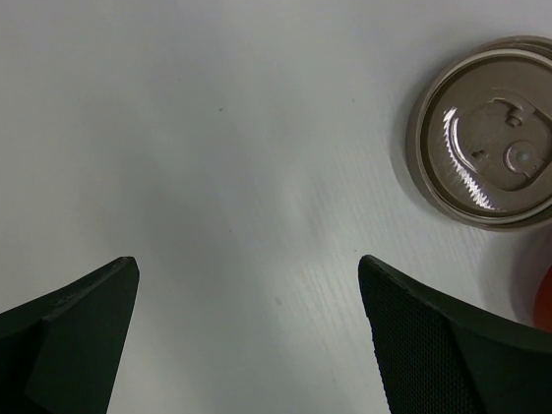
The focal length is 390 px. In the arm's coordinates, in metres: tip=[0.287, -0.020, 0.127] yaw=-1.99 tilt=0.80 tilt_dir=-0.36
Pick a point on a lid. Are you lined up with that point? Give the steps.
Lid: at (480, 122)
Where the gripper would land if lowered vertically: (256, 234)
Offset right in the picture ≈ 0.141 m
Offset up in the picture ≈ 0.071 m
Picture right, in the arm's axes = (cos(yaw), sin(yaw)) = (cos(-1.99), sin(-1.99)) = (-0.407, -0.913)
Picture up, in the arm's axes = (-sin(yaw), cos(yaw)) = (0.913, -0.407)
Move = offset right × picture right + offset up × picture up = 0.141 × (-0.407, -0.913) + 0.071 × (0.913, -0.407) = (0.007, -0.158) m
Goal = tip + move = (0.287, -0.020) + (0.007, -0.158) = (0.294, -0.178) m
Distance to move = √(0.007² + (-0.158)²) = 0.158 m
Lined up (within 0.02 m)? 0.158 ≥ 0.02, so no
